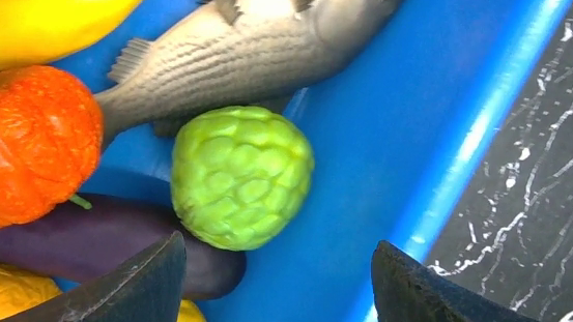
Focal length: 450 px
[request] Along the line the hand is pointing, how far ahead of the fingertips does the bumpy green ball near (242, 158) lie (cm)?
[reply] I'd say 5.5 cm.
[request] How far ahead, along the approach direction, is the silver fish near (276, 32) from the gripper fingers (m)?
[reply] 0.110 m along the approach axis.
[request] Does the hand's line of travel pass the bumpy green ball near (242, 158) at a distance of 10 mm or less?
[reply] no
